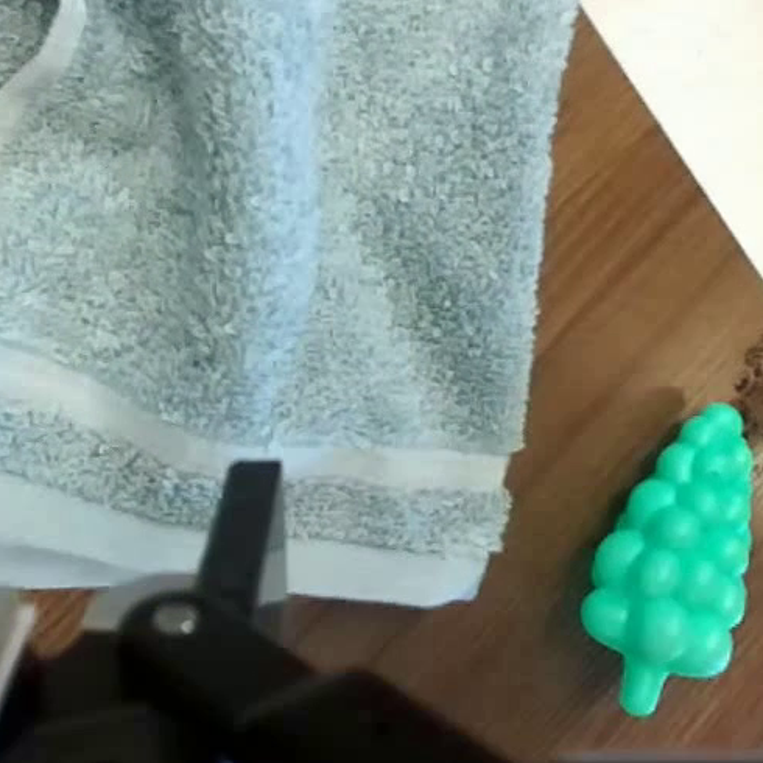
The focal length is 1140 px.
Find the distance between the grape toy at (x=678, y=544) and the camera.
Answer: 28.3 cm.
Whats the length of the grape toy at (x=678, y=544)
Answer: 8.5 cm.
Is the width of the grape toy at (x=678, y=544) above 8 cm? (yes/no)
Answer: No.
